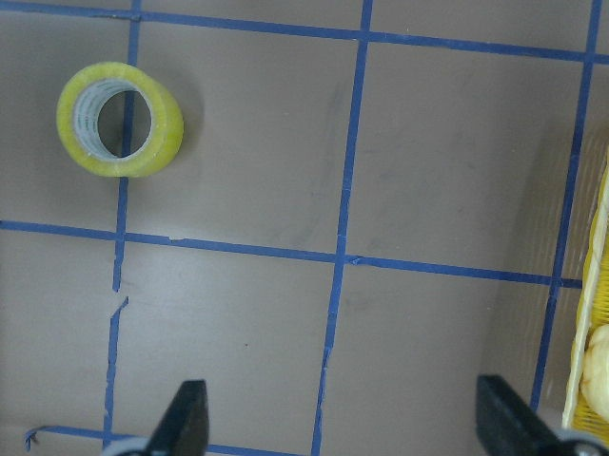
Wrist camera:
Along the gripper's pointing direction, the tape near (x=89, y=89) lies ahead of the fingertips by 28.6 cm.
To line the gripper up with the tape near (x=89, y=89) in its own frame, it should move 22.5 cm left and 16.8 cm up.
